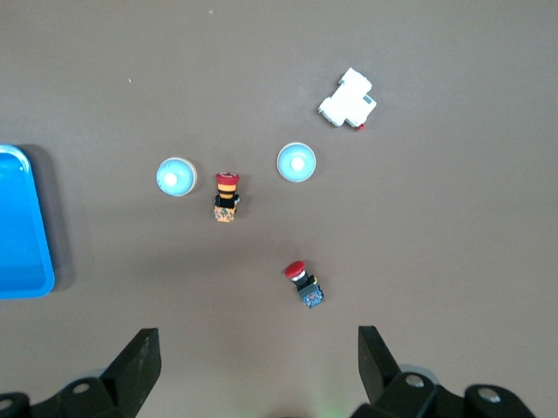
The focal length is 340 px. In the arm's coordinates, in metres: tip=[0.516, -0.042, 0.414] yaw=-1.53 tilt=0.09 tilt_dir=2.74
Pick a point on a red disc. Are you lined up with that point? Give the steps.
Red disc: at (295, 269)
Where the gripper would land: (281, 197)
Gap right in the image ≈ 0.022 m
Gap up in the image ≈ -0.120 m
Image right, in the arm's axes = (cos(yaw), sin(yaw)) = (cos(-1.53), sin(-1.53)) = (0.041, -0.999)
Image up, in the arm's axes = (-sin(yaw), cos(yaw)) = (0.999, 0.041)
Move = gap right × image right + gap up × image up = 0.022 × (0.041, -0.999) + (-0.120) × (0.999, 0.041) = (-0.119, -0.027) m
Target = tip + move = (0.516, -0.042) + (-0.119, -0.027) = (0.397, -0.069) m
Distance to move = √((-0.119)² + (-0.027)²) = 0.122 m
Lined up (within 0.02 m)? 0.122 ≥ 0.02, so no
